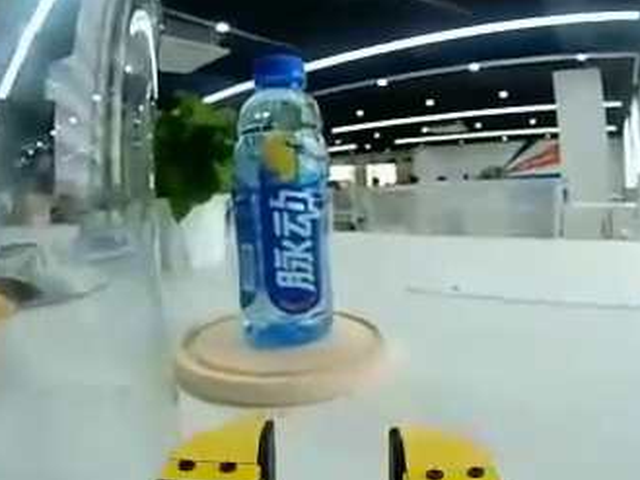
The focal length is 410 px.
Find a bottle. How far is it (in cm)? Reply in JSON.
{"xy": [281, 150], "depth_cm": 27.0}
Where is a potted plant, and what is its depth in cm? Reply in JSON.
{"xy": [193, 135], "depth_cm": 63.0}
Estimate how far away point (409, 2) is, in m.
3.364
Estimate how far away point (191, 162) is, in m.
0.638
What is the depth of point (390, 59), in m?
4.463
